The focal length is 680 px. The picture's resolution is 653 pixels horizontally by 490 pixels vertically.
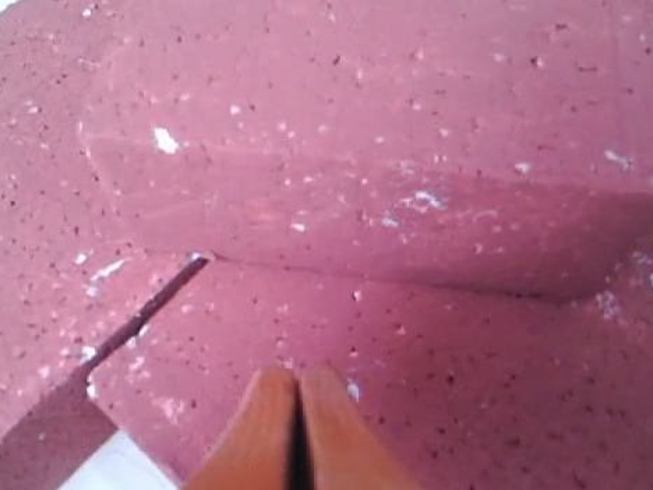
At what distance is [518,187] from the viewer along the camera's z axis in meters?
0.138

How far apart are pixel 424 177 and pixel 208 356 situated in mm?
73

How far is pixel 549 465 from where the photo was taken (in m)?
0.161

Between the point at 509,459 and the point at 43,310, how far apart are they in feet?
0.401

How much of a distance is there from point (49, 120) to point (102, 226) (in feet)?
0.145

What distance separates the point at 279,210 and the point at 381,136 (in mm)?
31

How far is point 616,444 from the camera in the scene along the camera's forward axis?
0.164m

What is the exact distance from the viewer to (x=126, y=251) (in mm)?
187

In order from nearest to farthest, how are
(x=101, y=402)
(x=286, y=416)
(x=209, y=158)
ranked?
(x=286, y=416) < (x=209, y=158) < (x=101, y=402)

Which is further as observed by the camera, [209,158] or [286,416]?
[209,158]

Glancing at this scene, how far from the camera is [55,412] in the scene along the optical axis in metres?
0.177

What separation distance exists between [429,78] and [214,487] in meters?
0.099

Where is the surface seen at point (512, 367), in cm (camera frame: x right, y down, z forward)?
(4.5, 3.0, 17.2)

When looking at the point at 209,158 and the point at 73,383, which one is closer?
the point at 209,158

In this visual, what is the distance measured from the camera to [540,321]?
0.583ft

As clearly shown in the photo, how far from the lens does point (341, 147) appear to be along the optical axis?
0.139 m

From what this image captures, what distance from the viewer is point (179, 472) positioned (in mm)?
160

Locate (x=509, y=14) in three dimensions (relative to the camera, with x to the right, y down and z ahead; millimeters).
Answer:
(41, -51, 156)

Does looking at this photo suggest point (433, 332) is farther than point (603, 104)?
Yes

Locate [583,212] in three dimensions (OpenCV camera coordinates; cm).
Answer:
(5.2, -0.7, 14.3)

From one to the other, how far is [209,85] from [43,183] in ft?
0.260

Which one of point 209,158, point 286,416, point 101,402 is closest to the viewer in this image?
point 286,416

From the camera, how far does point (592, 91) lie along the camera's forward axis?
0.146m
